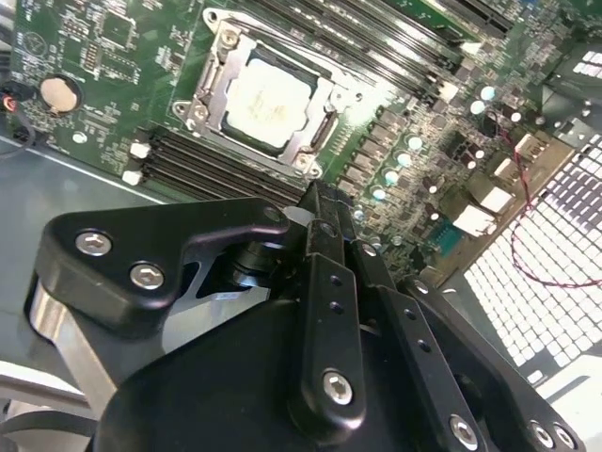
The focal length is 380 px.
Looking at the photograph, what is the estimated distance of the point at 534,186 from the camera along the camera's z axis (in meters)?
0.22

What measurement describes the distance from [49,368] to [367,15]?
0.683 ft

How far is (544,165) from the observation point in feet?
0.73

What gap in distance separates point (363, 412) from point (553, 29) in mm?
241

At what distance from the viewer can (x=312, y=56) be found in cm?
21.1

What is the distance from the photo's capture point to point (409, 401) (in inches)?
2.81

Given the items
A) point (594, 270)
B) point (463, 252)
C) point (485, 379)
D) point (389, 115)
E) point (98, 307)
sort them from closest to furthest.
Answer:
point (98, 307) → point (485, 379) → point (594, 270) → point (389, 115) → point (463, 252)

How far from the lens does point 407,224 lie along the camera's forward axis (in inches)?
10.82

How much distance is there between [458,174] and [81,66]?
24.5 centimetres

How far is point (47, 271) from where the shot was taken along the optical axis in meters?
0.07

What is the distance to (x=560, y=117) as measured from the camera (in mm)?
222

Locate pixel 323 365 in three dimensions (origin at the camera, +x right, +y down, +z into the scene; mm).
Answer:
(4, 25, 65)

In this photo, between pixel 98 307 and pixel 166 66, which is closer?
pixel 98 307

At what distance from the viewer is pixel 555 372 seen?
168mm

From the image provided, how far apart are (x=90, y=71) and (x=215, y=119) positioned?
7.7 cm

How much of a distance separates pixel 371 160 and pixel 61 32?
0.19 m

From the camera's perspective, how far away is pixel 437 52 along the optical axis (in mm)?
209

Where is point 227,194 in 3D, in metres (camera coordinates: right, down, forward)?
(-0.049, -0.020, 0.256)

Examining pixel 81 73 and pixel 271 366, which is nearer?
pixel 271 366

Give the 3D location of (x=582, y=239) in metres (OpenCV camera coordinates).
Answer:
(0.142, 0.008, 0.185)

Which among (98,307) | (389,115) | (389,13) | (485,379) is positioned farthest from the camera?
(389,115)

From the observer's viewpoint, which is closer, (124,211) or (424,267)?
(124,211)

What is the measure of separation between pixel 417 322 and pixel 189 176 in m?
0.20
